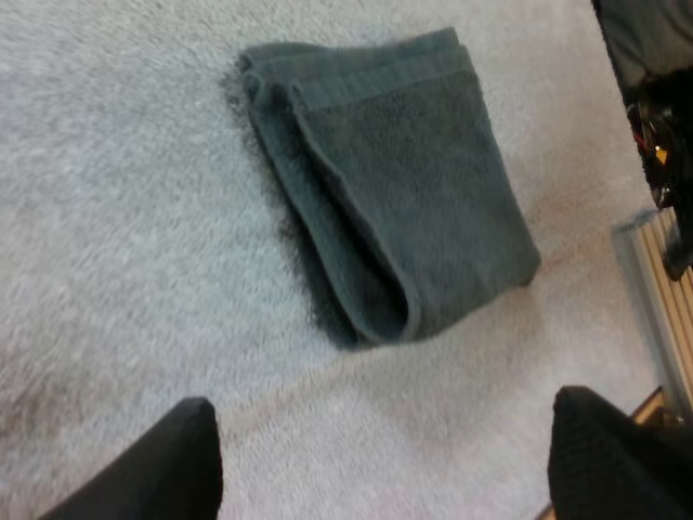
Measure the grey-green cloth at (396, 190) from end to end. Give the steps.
Real span ≈ 15.0 cm
Opposite edges: (347, 49), (444, 327)
Span in the image = √((444 − 347)² + (327 − 49)²) = 294 px
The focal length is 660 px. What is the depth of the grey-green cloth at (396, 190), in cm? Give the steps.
Depth = focal length × real span / span in the image = 660 × 15.0 / 294 = 33.7 cm
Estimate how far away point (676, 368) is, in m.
0.50
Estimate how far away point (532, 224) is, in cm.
43.0
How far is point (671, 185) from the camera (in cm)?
117.4
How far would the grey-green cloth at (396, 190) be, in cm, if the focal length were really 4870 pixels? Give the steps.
Depth = focal length × real span / span in the image = 4870 × 15.0 / 294 = 248.5 cm
